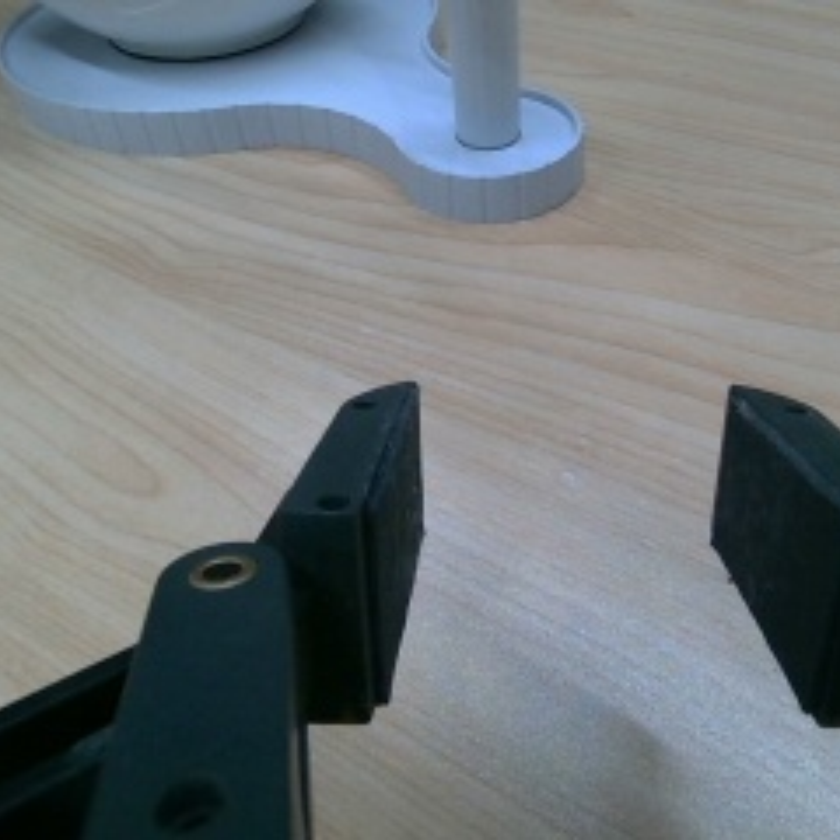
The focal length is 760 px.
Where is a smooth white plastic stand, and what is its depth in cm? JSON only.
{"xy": [344, 92], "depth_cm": 25.0}
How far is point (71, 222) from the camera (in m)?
0.227
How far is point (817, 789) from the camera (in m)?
0.118
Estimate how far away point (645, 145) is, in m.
0.255
